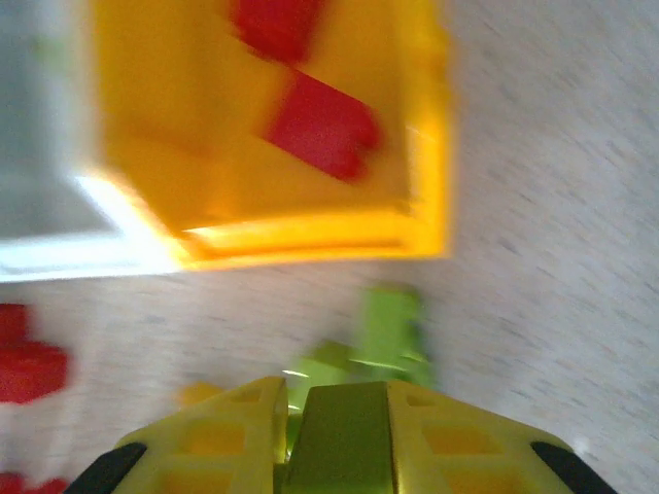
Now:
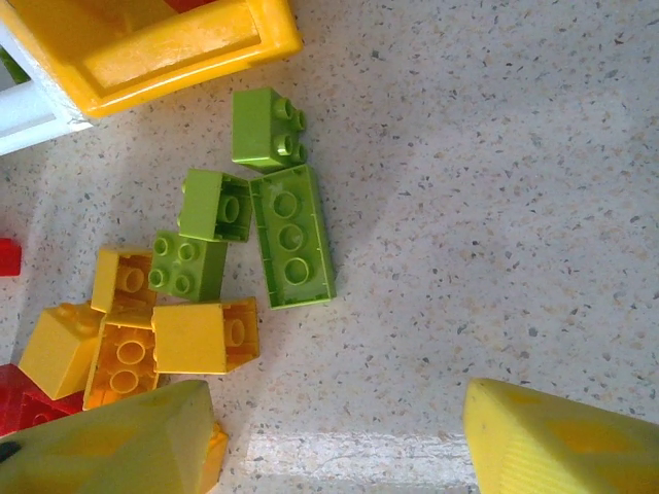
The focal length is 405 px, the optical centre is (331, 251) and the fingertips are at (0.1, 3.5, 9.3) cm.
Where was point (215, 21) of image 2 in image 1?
[358, 221]
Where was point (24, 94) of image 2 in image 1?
[107, 240]
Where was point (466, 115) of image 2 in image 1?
[595, 327]
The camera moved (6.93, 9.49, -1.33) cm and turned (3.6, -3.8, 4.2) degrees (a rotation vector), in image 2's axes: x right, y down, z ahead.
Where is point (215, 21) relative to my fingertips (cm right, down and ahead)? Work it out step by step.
In image 1: (358, 221)
Lens distortion: small
Without the rotation = (358, 221) rotated by (-3.6, 3.8, -4.2) degrees = (384, 243)
Disparity in y = 243 − 21 = 222 px
Pixels from centre = 243 − 251 = -8 px
Depth = (focal length × move down − pixels from centre × move ahead) / disparity = (405 × 9.49 − (-8) × (-1.33)) / 222 = (3843.45 − 10.64) / 222 = 3832.81 / 222 = 17.3 cm
Right of the camera ≈ -5.0 cm
Down from the camera ≈ -10.0 cm
From the fingertips = (right, down, depth) − fingertips = (-5.0, -10.0, 17.3) − (0.1, 3.5, 9.3) = (-5.1, -13.5, 8.0) cm
Between the fingers? no
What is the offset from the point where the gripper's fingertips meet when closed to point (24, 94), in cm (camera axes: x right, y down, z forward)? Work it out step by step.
In image 1: (107, 240)
Lens distortion: small
Without the rotation = (107, 240) rotated by (-3.6, 3.8, -4.2) degrees = (141, 280)
Disparity in y = 280 − 94 = 186 px
Pixels from centre = 280 − 251 = 29 px
Depth = (focal length × move down − pixels from centre × move ahead) / disparity = (405 × 9.49 − 29 × (-1.33)) / 186 = (3843.45 − (-38.57)) / 186 = 3882.02 / 186 = 20.9 cm
Right of the camera ≈ -16.1 cm
Down from the camera ≈ -8.2 cm
From the fingertips = (right, down, depth) − fingertips = (-16.1, -8.2, 20.9) − (0.1, 3.5, 9.3) = (-16.2, -11.7, 11.6) cm
Between the fingers? no
